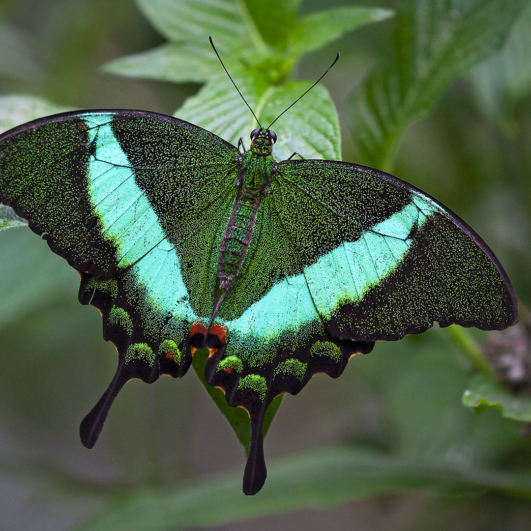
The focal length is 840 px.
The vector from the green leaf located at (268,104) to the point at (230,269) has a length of 2.8 cm.
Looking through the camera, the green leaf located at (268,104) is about 13.9 cm away.
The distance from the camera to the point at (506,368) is 15.5 cm.
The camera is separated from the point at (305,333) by 14.0 cm.
